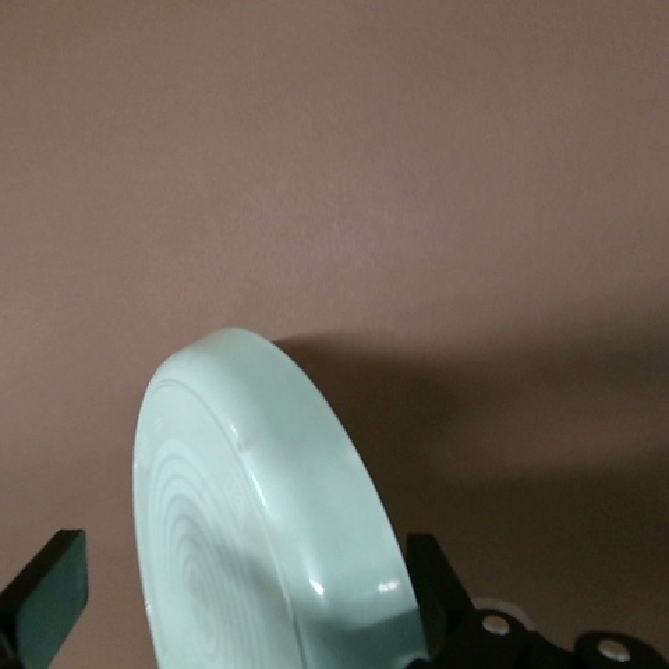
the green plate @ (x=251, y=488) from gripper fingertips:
0.04 meters
